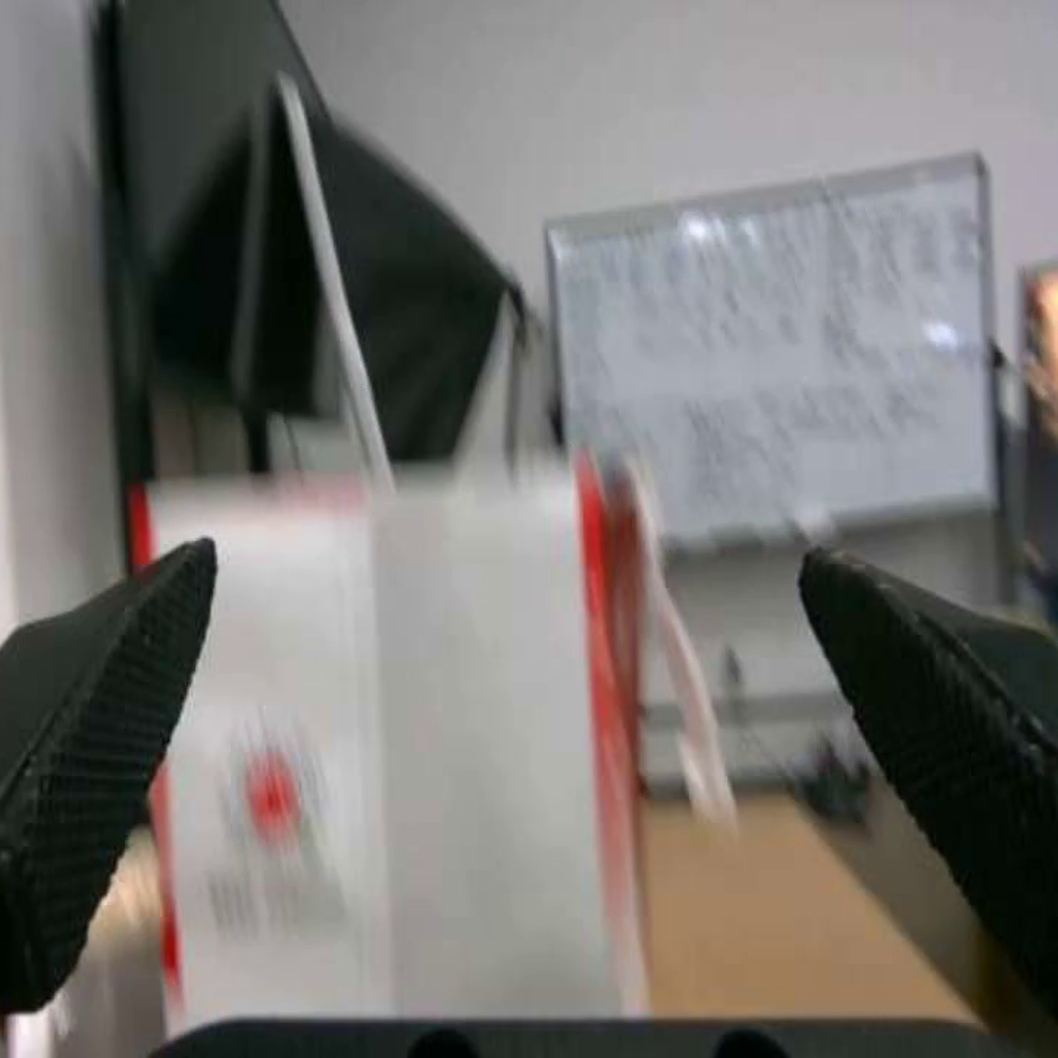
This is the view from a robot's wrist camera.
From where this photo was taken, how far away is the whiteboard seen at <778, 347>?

Approximately 242.6 cm.

